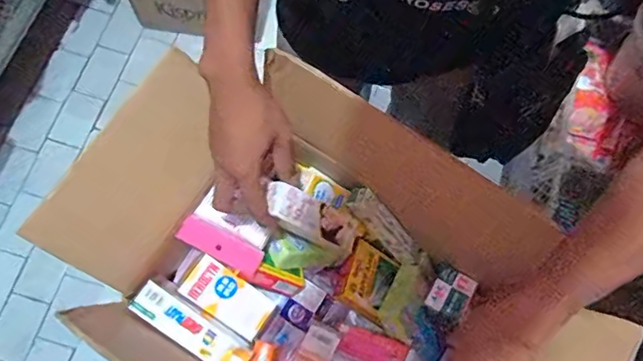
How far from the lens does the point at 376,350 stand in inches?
24.74

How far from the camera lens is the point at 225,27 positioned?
41.7cm

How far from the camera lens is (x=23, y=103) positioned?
4.199 feet

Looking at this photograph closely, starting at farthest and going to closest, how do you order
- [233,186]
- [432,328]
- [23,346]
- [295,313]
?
[23,346] > [432,328] > [295,313] > [233,186]

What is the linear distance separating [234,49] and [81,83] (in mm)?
1065

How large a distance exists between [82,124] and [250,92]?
3.354 ft

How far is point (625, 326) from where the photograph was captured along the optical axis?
0.462 m

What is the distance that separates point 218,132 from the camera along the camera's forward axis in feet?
1.530

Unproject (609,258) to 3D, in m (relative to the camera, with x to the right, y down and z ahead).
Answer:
(0.219, 0.059, 0.371)

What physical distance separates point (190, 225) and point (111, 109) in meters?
0.882

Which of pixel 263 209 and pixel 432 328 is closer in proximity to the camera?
pixel 263 209

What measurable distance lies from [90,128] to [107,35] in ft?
0.910

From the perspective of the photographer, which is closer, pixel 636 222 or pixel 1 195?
pixel 636 222

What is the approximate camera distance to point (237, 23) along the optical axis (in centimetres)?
41.8

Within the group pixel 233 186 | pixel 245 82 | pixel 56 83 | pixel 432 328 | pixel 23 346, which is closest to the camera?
pixel 245 82

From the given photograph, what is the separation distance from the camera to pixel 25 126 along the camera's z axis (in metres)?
1.271

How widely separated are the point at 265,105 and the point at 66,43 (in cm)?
114.5

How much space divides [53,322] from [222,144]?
37.31 inches

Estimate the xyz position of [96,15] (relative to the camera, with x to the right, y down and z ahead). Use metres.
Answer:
(-0.632, -0.464, 1.366)

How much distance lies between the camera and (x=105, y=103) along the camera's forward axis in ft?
4.298

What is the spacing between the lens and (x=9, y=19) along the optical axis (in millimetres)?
1096

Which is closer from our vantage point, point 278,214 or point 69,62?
point 278,214

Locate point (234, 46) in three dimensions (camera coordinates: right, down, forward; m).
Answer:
(-0.076, -0.117, 0.425)
